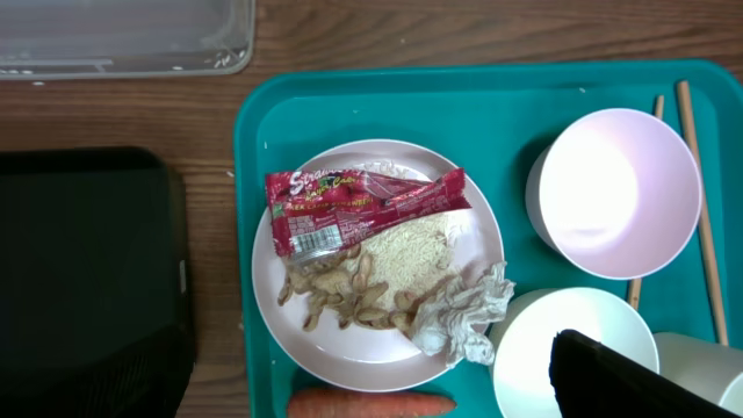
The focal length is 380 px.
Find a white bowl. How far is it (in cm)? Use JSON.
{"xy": [615, 181], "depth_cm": 30.4}
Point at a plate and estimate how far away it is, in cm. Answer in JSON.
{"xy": [367, 360], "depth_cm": 28.9}
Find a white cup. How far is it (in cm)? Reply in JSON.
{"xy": [700, 365], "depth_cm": 25.4}
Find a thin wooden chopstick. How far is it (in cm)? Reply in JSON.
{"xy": [682, 87], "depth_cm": 30.8}
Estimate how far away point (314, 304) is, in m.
0.285
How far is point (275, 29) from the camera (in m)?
0.296
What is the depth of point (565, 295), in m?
0.260
